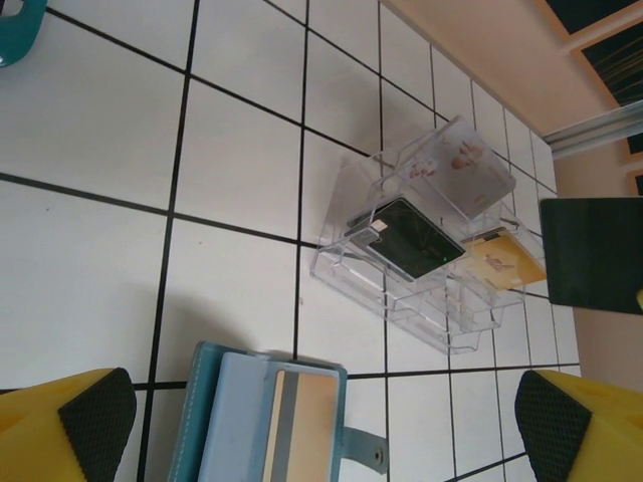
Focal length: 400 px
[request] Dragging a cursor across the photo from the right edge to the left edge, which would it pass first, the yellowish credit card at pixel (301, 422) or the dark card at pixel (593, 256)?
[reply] The dark card.
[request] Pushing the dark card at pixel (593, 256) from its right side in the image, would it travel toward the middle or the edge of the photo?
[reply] The middle.
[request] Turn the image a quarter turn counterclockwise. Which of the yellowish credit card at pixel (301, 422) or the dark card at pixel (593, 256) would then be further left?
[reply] The dark card.
